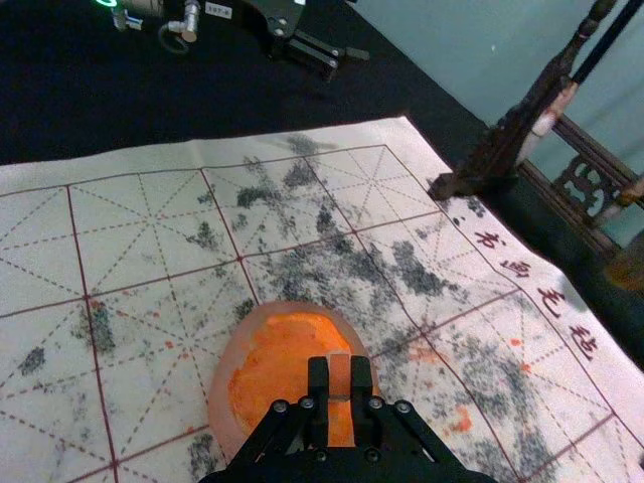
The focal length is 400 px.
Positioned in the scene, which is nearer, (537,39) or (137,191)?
(137,191)

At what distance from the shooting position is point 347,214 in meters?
0.339

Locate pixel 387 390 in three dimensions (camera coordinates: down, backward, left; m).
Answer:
(0.093, -0.246, -0.043)

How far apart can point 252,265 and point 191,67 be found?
271 mm

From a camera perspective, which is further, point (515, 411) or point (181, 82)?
point (181, 82)

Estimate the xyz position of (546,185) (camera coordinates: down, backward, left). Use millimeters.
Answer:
(-46, -325, -188)

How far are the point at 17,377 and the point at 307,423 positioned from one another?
0.570 feet

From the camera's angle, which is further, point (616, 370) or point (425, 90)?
point (425, 90)

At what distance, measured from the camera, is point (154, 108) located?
374 millimetres

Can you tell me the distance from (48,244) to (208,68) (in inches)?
10.65

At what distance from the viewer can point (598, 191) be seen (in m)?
0.298

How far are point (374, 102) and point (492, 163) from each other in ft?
0.567

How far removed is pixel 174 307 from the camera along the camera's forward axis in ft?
0.824

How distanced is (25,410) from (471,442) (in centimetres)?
24.2

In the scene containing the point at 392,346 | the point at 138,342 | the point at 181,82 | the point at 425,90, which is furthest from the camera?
the point at 425,90

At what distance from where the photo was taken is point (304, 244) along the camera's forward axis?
0.308 m

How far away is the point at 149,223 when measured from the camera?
28.7cm

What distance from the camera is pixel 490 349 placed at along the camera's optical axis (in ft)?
0.896

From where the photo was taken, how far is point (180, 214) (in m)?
0.299

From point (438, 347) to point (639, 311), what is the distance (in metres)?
0.197

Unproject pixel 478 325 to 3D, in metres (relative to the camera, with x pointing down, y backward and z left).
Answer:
(0.061, -0.285, -0.115)

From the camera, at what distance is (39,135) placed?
320 millimetres

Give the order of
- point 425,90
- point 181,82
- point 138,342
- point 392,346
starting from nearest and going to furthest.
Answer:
point 138,342
point 392,346
point 181,82
point 425,90
